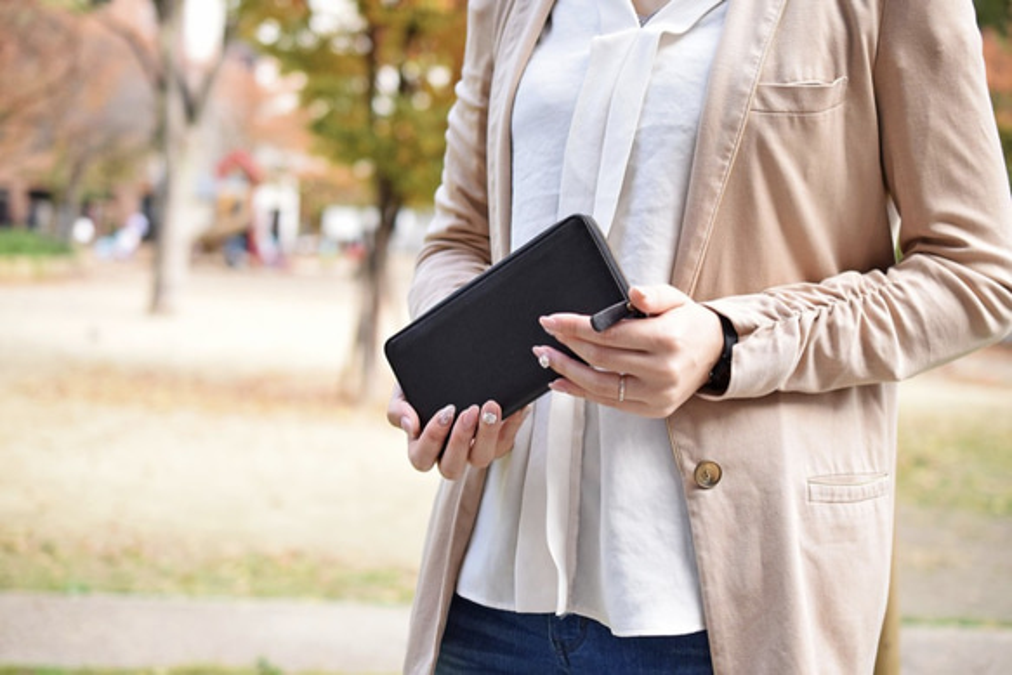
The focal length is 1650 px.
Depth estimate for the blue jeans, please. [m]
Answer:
Around 1.32 metres.
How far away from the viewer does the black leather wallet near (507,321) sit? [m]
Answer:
Around 1.30 metres.
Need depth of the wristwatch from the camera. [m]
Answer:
Around 1.23 metres.
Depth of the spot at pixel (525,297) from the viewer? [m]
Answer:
Around 1.28 metres.
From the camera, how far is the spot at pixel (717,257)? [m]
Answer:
Around 1.26 metres.
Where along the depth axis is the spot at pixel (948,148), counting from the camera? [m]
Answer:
Around 1.24 metres.
